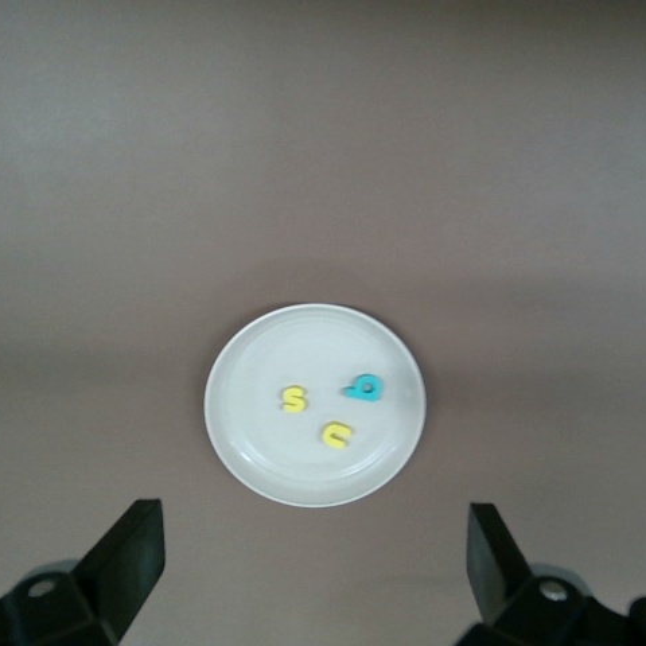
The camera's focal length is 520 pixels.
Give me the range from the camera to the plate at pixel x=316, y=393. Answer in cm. 49 cm
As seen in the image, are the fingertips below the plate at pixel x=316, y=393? Yes
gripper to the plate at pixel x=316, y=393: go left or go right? Left
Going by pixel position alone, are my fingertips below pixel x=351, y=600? No
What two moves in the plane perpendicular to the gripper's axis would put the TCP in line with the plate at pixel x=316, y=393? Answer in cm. Left by 2 cm, down by 4 cm
